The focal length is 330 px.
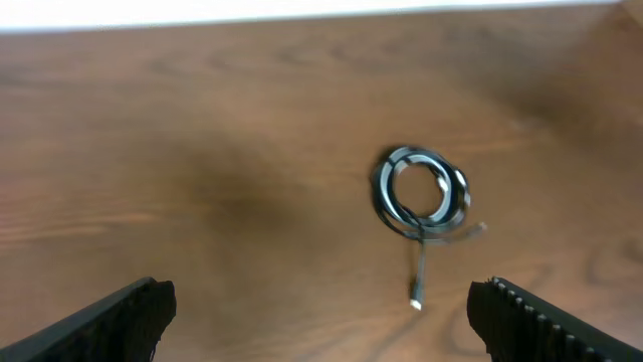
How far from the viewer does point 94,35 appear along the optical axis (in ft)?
1.645

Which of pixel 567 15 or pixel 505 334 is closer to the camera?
pixel 505 334

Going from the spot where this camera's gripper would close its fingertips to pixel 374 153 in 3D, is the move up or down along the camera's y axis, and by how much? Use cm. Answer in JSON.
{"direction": "up", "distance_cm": 7.5}

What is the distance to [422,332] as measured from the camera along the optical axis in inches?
14.64

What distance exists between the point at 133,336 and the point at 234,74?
480mm

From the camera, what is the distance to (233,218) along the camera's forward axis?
1.312 feet

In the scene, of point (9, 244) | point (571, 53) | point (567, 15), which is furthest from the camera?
point (567, 15)

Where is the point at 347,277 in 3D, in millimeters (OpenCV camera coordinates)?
(28, 114, 388)

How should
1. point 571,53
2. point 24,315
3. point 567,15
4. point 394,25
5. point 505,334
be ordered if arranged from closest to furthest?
point 505,334, point 24,315, point 394,25, point 571,53, point 567,15

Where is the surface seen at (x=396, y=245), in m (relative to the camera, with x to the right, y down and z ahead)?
(0.092, 0.082, 0.416)

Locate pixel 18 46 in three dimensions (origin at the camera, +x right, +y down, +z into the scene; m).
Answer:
(-0.443, -0.195, 0.470)

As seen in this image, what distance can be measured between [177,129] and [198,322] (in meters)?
0.253

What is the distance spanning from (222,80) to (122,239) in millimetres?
266

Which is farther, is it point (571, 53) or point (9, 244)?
point (571, 53)

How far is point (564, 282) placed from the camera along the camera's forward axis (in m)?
0.428

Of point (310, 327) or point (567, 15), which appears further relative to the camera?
point (567, 15)

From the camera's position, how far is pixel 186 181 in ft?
1.352

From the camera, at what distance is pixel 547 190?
49.6 cm

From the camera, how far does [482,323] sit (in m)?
0.096

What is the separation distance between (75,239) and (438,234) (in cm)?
43.5

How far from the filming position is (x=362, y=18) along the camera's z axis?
620mm

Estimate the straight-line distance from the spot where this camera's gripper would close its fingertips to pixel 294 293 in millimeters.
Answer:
293

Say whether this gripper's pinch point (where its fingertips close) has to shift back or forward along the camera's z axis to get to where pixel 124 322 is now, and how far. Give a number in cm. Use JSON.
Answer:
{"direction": "back", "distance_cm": 1.7}

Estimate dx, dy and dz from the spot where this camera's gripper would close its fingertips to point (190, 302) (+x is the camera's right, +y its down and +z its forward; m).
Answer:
(-0.143, 0.096, 0.254)

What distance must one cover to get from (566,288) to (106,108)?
0.663 m

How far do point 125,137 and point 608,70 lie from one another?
89.6cm

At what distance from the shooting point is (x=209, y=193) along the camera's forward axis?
16.13 inches
